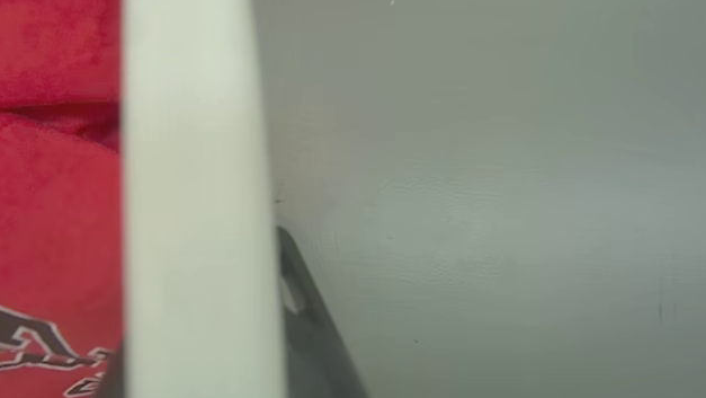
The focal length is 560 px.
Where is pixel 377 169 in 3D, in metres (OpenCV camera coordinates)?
(0.015, -0.019, 0.372)

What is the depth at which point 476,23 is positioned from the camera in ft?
1.30

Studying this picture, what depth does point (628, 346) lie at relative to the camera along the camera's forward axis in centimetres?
36.3

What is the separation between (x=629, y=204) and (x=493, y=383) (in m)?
0.14

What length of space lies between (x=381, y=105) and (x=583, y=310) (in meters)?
0.18

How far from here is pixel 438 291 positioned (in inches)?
14.62

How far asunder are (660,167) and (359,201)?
0.18 metres

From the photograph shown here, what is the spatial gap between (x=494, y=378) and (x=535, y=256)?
0.264 feet

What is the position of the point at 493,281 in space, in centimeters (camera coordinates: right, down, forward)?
(8.7, 5.3, 37.2)

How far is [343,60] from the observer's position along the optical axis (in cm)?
38.1

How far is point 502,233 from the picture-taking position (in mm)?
376

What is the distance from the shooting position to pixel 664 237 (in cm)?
37.3

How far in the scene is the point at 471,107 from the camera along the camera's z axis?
0.39 m

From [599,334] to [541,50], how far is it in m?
0.18

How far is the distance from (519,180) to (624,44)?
0.366 feet

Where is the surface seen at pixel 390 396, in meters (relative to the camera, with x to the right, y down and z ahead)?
(0.024, 0.128, 0.363)

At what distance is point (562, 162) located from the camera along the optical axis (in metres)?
0.38

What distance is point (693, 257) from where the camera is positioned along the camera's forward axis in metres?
0.37
